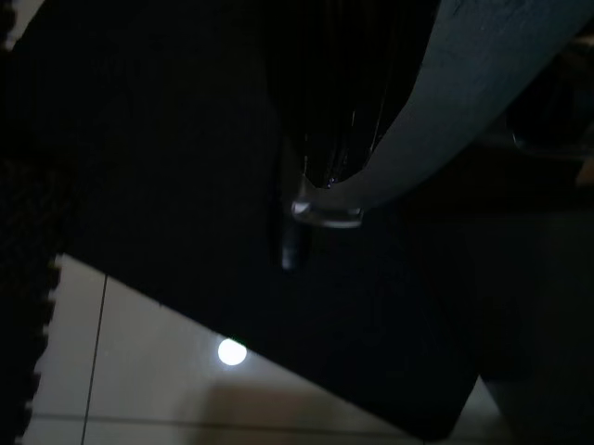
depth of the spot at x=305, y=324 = 0.62 m
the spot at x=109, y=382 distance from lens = 0.58 m
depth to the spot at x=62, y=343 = 0.57 m
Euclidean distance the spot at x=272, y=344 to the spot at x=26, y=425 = 0.38 m
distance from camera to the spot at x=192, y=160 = 0.58 m
